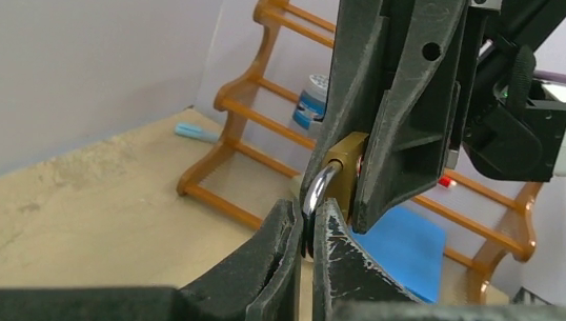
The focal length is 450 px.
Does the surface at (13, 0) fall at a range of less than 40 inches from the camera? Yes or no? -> yes
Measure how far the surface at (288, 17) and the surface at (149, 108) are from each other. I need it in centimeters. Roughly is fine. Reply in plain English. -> The distance of the surface at (288, 17) from the surface at (149, 108) is about 31 centimeters.
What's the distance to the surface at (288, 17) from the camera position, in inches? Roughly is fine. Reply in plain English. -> The surface at (288, 17) appears at a camera distance of 28 inches.
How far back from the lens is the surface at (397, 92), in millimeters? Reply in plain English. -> The surface at (397, 92) is at a depth of 173 millimeters.
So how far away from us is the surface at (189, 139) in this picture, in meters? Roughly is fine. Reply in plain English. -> The surface at (189, 139) is at a depth of 0.85 meters.
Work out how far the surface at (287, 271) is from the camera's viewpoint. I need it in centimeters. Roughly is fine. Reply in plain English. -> The surface at (287, 271) sits 9 centimeters from the camera.
